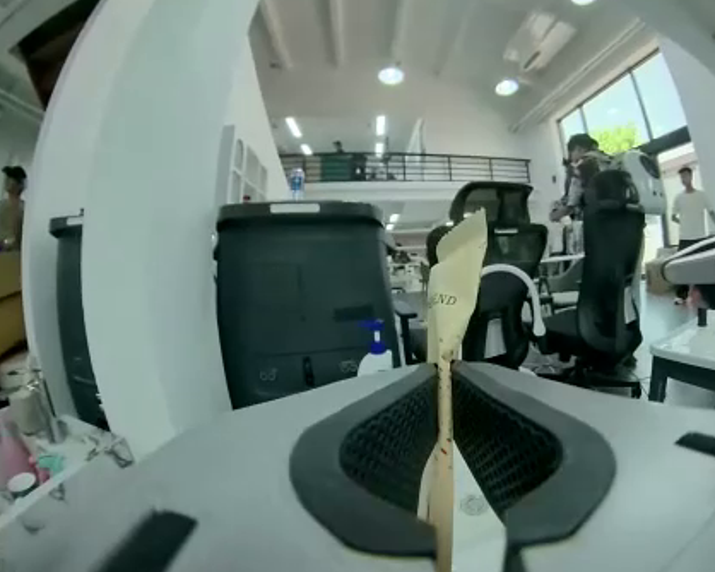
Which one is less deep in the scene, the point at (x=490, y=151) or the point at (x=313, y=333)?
the point at (x=313, y=333)
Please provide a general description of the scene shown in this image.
The image shows a bright, white-walled indoor workspace with office chairs, a large dark container and an upper level behind a railing. Several people are visible in the background, and large windows admit daylight on the right. In the foreground, a gripper with dark, textured fingers is positioned around a slender, pale item with a paper-like upper part.
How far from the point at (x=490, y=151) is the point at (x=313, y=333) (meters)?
6.49 meters
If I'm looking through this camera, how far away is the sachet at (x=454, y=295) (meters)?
0.11 meters
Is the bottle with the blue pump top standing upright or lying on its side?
The bottle with the blue pump top is standing upright.
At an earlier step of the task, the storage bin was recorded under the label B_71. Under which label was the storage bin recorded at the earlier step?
The label B_71.
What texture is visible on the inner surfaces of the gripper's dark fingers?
The inner surfaces display a mesh-like, textured pattern.
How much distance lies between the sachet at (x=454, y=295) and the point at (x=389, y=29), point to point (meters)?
5.96 meters
